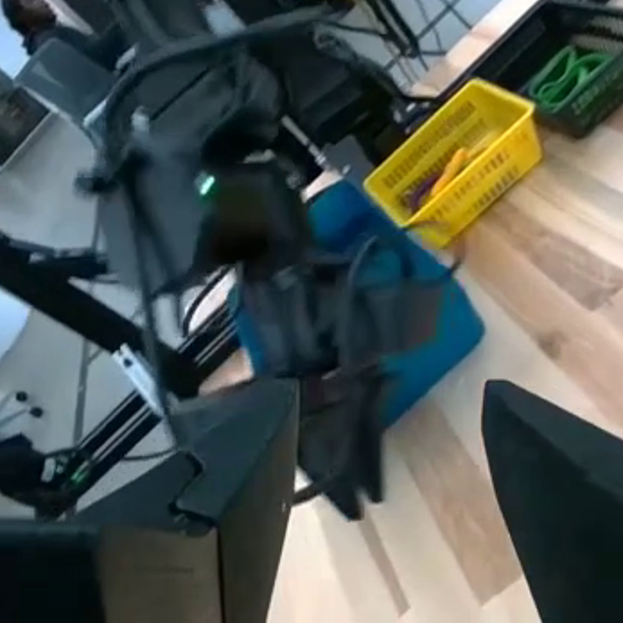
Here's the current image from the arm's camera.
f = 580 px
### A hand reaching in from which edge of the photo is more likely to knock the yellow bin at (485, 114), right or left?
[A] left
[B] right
B

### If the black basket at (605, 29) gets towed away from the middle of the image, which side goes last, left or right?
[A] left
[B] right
A

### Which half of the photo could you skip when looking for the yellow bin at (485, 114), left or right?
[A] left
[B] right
A

